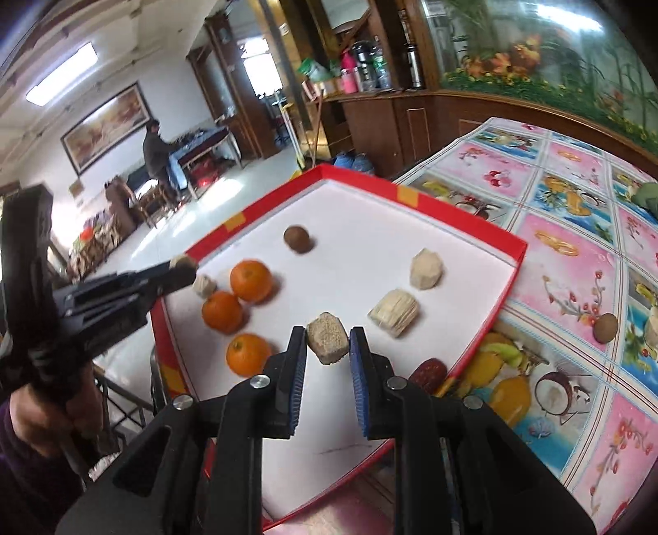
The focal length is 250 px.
Between the surface at <466, 347> and the surface at <429, 121>, the one more in the foreground is the surface at <466, 347>.
Depth-wise, of the surface at <434, 379> and the surface at <190, 277>, the nearer is the surface at <434, 379>.
The difference in camera distance, the surface at <228, 167> minus the surface at <487, 137>, is 333.8 centimetres.
The actual distance between the surface at <228, 167> and the surface at <434, 379> is close to 432.1 centimetres.
The camera sees the surface at <401, 227> at a depth of 22.9 centimetres.
The direct distance between the surface at <487, 137> and the surface at <401, 227> works out to 33.7 centimetres.
Measured in 3D, the distance from the surface at <466, 347> to the surface at <190, 277> is 20.6 centimetres.
